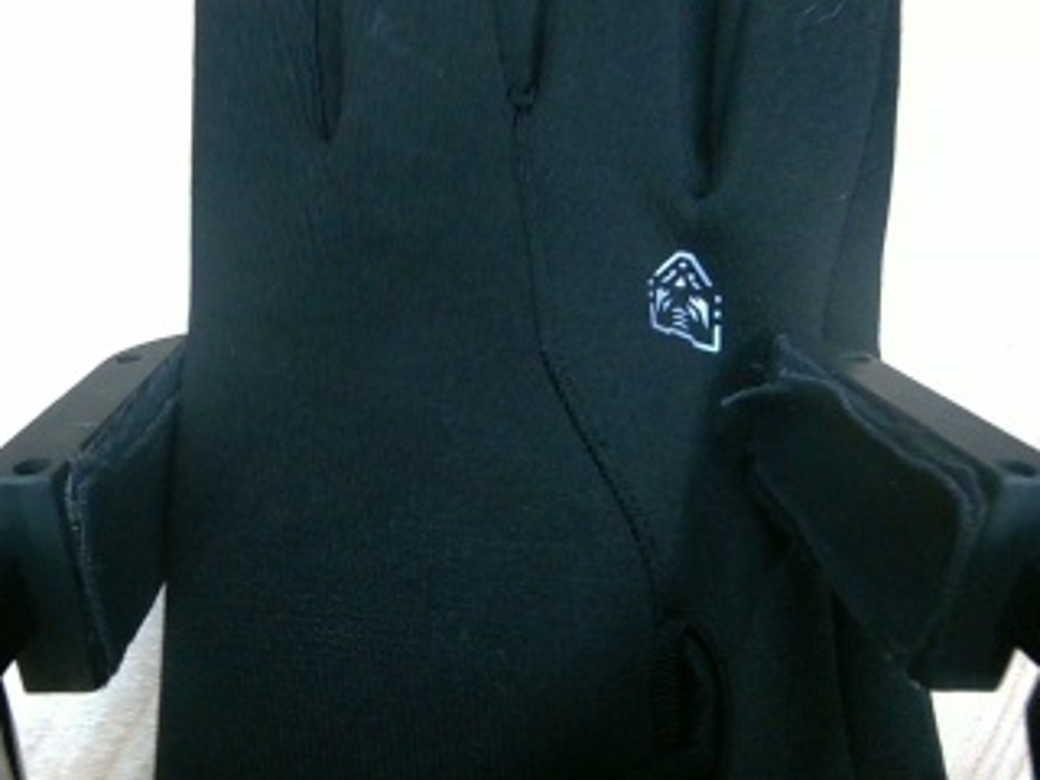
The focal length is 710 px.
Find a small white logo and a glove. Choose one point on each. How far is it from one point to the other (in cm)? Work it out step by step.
Small white logo: at (684, 300), depth ≈ 9.9 cm
Glove: at (508, 404), depth ≈ 9.3 cm
Offset in the image plane ≈ 2.9 cm
Depth offset = 9.9 − 9.3 = 0.6 cm
Total distance = √(offset in the image plane² + depth offset²) = √(2.9² + 0.6²) = 3.0 cm
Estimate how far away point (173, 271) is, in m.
0.112
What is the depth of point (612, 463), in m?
0.093
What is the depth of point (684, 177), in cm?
10.2
